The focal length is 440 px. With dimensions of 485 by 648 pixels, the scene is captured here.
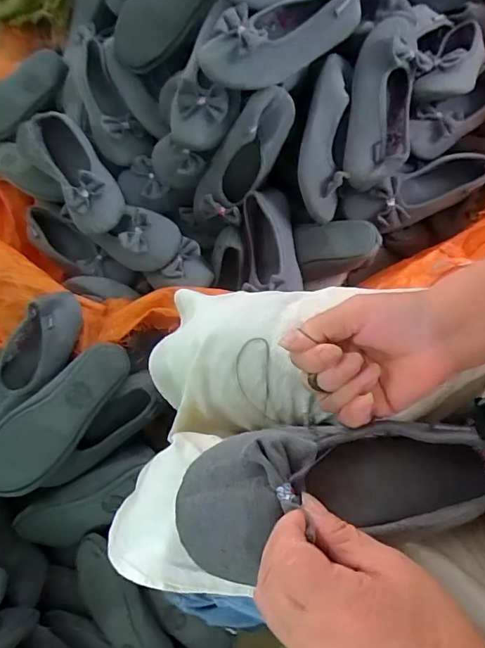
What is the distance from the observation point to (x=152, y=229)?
723 millimetres

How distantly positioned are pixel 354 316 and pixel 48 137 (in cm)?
69.9

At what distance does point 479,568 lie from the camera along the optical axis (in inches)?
12.01

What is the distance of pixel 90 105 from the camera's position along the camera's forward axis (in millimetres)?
793

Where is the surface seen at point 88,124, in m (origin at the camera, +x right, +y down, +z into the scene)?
(-0.278, -0.358, 0.800)

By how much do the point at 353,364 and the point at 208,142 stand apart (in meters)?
0.52

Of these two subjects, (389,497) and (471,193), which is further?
(471,193)

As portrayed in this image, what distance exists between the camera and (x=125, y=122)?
0.78 metres

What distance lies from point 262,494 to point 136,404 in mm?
395

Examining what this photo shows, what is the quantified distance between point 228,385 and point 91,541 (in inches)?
16.06

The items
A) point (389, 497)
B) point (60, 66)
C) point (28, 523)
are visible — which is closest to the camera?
point (389, 497)

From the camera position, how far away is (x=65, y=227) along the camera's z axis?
0.83m

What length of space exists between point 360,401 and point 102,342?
462 mm

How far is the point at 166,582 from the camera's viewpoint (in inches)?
11.89

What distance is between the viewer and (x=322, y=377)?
307mm

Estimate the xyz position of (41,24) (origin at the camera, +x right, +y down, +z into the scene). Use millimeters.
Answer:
(-527, -781, 1170)

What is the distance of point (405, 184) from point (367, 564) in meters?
0.61

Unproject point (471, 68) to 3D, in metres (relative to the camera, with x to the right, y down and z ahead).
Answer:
(0.347, -0.387, 0.691)

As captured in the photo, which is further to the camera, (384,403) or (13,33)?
(13,33)

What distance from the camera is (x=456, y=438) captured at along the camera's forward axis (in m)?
0.30

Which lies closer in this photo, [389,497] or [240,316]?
[389,497]

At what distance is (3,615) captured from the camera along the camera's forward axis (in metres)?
0.58

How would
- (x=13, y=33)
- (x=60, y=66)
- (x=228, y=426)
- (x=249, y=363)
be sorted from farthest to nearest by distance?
(x=13, y=33) > (x=60, y=66) > (x=228, y=426) > (x=249, y=363)
